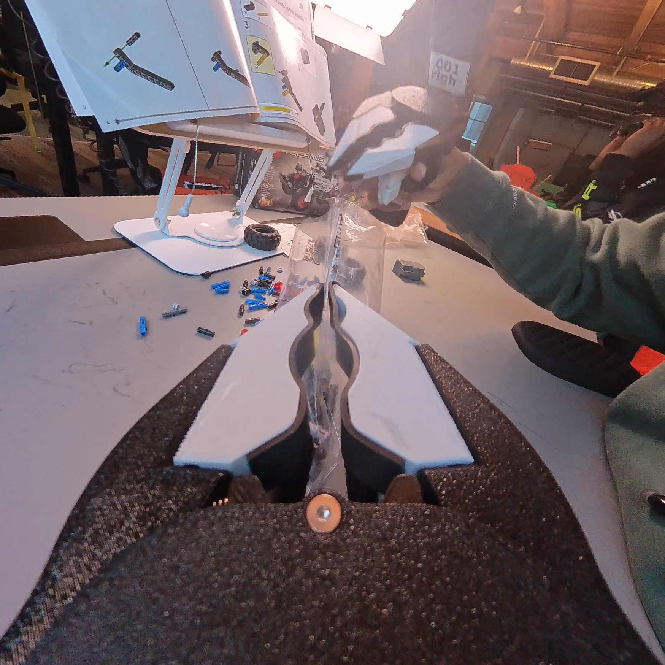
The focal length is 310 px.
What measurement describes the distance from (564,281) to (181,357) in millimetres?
452

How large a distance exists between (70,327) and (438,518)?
1.039 feet

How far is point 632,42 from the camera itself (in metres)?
4.182

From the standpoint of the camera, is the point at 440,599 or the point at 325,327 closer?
the point at 440,599

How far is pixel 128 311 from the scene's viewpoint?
0.291 m

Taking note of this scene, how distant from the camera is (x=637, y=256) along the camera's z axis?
0.350m

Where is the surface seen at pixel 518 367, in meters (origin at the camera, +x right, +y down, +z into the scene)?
(0.243, 0.044, 0.405)

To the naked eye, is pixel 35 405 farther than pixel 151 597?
Yes

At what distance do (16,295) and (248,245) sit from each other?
271 mm

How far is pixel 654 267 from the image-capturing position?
0.339 metres

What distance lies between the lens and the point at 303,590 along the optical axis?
45 mm

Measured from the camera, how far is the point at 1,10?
135.6cm

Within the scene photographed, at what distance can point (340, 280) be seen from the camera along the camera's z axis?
0.156m

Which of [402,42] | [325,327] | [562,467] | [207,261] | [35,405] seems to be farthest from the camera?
[402,42]

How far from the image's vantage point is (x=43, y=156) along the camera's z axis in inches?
93.76

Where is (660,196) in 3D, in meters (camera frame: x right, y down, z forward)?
(0.721, -0.303, 0.662)

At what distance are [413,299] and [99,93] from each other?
1.400ft

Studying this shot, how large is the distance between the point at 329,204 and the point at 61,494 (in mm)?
669

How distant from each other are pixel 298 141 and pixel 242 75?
0.118 metres

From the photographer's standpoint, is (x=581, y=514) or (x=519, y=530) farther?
(x=581, y=514)

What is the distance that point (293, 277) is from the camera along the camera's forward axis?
0.161m

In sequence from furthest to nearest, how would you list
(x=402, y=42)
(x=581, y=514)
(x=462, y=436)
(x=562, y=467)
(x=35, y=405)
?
(x=402, y=42) → (x=562, y=467) → (x=581, y=514) → (x=35, y=405) → (x=462, y=436)

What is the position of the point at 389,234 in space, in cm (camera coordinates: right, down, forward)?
(12.5, -21.9, 66.4)
